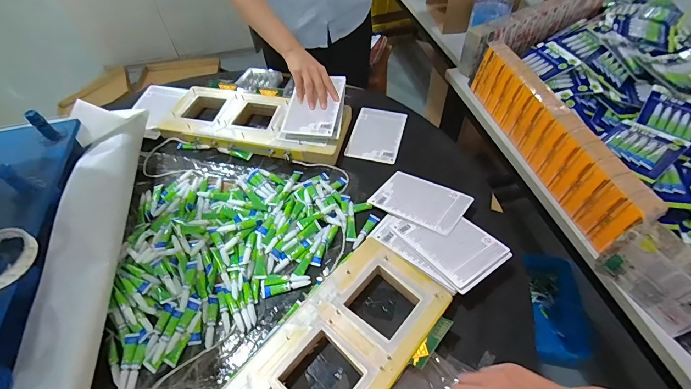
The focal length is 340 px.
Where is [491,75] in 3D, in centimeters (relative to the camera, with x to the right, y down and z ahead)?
(34.9, -28.4, 81.9)

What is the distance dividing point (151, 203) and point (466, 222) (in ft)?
2.006

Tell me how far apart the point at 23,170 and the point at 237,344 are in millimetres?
443

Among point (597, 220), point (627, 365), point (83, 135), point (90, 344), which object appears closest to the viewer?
point (90, 344)

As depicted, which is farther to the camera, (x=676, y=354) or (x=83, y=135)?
(x=83, y=135)

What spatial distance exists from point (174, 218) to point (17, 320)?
0.819 ft

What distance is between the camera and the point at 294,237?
62.2 centimetres

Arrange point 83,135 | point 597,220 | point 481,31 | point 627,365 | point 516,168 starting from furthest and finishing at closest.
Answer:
point 627,365
point 481,31
point 516,168
point 83,135
point 597,220

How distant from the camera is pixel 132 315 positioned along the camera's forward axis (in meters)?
0.548

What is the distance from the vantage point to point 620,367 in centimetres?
110.9

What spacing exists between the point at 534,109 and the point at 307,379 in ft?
2.160

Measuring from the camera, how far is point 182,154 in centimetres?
79.1

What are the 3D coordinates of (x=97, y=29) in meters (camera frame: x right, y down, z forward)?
(-1.607, -1.066, 2.226)

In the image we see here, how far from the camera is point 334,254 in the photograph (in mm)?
620

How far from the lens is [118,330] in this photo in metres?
0.537

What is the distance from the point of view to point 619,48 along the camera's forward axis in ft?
2.738

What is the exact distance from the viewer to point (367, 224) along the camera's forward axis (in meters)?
0.648

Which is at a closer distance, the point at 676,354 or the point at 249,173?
the point at 676,354

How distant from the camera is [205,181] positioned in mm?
715

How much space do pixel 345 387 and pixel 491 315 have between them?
0.263 meters

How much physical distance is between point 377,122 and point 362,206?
25.8cm

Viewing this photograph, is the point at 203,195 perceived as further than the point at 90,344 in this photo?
Yes

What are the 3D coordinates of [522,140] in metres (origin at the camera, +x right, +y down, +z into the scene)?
(0.380, -0.116, 0.737)
